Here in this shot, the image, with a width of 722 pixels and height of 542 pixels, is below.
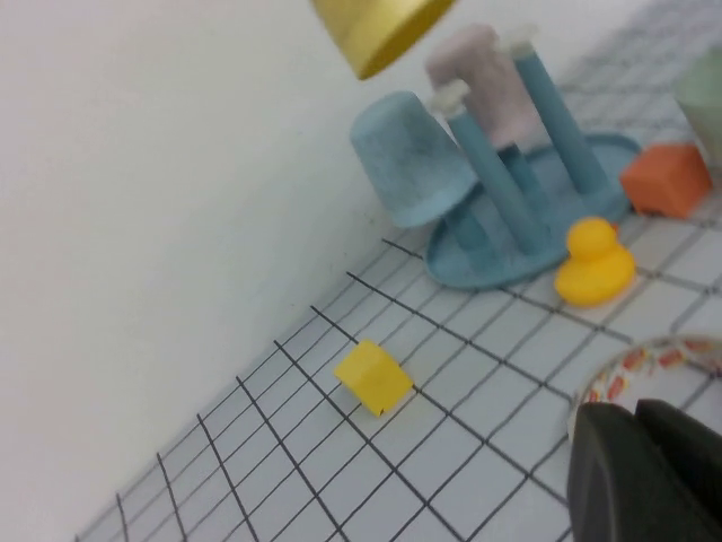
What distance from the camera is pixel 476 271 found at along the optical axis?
1.786 ft

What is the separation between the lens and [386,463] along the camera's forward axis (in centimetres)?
43.5

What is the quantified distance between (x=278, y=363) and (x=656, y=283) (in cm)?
34.4

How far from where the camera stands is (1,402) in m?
0.58

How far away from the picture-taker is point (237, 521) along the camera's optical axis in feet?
1.59

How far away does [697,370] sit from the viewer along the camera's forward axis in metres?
0.35

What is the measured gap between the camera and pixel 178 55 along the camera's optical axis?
0.57 metres

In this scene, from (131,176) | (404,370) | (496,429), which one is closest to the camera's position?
(496,429)

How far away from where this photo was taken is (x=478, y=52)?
51.5cm

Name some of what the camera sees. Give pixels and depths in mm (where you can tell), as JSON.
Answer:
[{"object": "stand", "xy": [508, 242], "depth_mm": 548}, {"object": "cup", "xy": [384, 27]}]

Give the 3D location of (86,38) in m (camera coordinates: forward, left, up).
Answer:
(0.540, 0.216, 0.187)

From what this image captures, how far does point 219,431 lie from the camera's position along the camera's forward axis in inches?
23.63

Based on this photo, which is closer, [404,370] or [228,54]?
[404,370]

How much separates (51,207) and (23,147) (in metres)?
0.05

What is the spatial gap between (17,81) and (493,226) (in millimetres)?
392

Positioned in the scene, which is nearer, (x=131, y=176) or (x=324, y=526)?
(x=324, y=526)

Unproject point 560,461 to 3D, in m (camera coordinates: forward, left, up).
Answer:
(0.355, -0.101, -0.094)

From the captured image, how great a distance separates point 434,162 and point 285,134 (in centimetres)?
18.3
